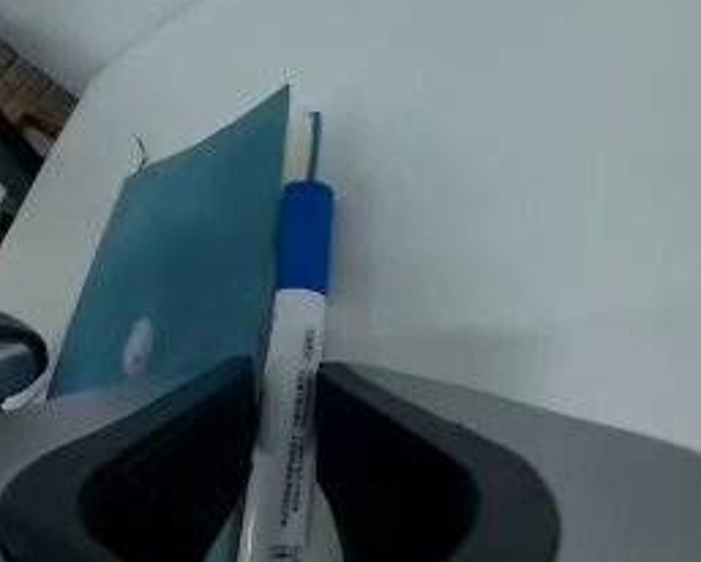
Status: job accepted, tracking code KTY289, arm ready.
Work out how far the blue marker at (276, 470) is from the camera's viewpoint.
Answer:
118 mm
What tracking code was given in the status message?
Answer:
KTY289
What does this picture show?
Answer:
A white marker with a blue cap is between the dark jaws of a gripper, beside a teal notebook on a white surface.
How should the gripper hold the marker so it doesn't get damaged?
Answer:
Grip it firmly enough that it doesn't slip, but don't squeeze hard enough to crush the barrel.
